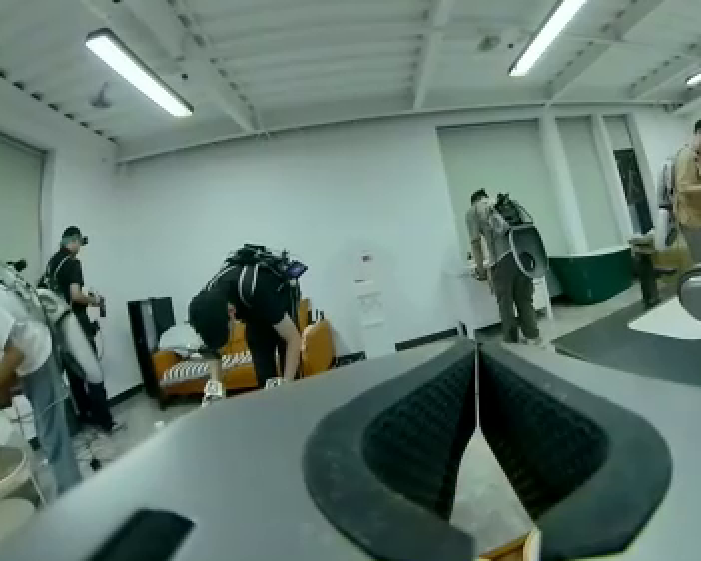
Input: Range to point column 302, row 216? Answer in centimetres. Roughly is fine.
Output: 333
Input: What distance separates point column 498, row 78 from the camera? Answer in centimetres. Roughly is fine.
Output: 257
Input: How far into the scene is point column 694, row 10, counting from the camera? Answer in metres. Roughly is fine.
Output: 0.79
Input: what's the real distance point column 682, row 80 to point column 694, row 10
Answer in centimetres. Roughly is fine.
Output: 175
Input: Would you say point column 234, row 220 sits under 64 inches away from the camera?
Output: Nope
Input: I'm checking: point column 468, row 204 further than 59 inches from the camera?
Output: Yep
